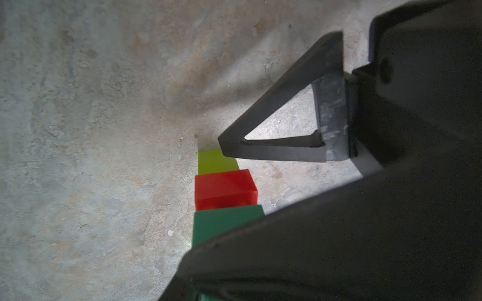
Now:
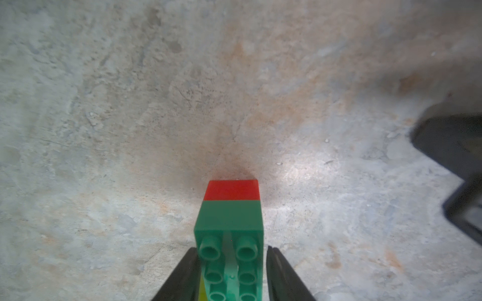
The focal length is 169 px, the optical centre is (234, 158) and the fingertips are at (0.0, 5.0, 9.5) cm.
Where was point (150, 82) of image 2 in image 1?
[85, 86]
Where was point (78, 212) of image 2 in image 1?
[73, 212]
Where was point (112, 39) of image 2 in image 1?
[42, 63]
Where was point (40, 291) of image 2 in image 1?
[71, 293]
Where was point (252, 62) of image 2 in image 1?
[152, 47]
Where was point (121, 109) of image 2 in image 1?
[72, 115]
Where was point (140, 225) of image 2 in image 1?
[127, 202]
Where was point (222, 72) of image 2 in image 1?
[134, 61]
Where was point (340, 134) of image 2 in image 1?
[235, 77]
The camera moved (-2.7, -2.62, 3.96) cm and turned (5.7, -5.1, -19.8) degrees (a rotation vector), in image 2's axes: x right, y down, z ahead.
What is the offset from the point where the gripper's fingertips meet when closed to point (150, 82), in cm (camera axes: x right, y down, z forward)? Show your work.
Same point in image 1: (85, 86)
Lens distortion: small
Corrected for the turn = (85, 86) rotated by (-5.7, 5.1, 19.8) degrees = (142, 70)
Parallax in y = 70 - 82 = -12 px
Pixels from centre = 70 - 158 = -88 px
Depth = (focal length * move down - pixels from centre * move ahead) / parallax = (169 * (-2.62) - (-88) * 3.96) / (-12) = (-442.78 - (-348.48)) / (-12) = -94.3 / (-12) = 7.9 cm
Right of the camera: about -3.9 cm
Down from the camera: about -3.3 cm
Offset = (right, down, depth) - fingertips = (-3.9, -3.3, 7.9) - (0.0, 5.0, 9.5) = (-3.9, -8.3, -1.6) cm
Between the fingers? no
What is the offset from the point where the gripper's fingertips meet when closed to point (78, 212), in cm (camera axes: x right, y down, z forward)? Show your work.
Same point in image 1: (73, 212)
Lens distortion: small
Corrected for the turn = (73, 212) rotated by (-5.7, 5.1, 19.8) degrees = (86, 173)
Parallax in y = 173 - 212 = -39 px
Pixels from centre = 173 - 158 = 15 px
Depth = (focal length * move down - pixels from centre * move ahead) / parallax = (169 * (-2.62) - 15 * 3.96) / (-39) = (-442.78 - 59.4) / (-39) = -502.18 / (-39) = 12.9 cm
Right of the camera: about -12.0 cm
Down from the camera: about 3.8 cm
Offset = (right, down, depth) - fingertips = (-12.0, 3.8, 12.9) - (0.0, 5.0, 9.5) = (-12.0, -1.2, 3.4) cm
Between the fingers? no
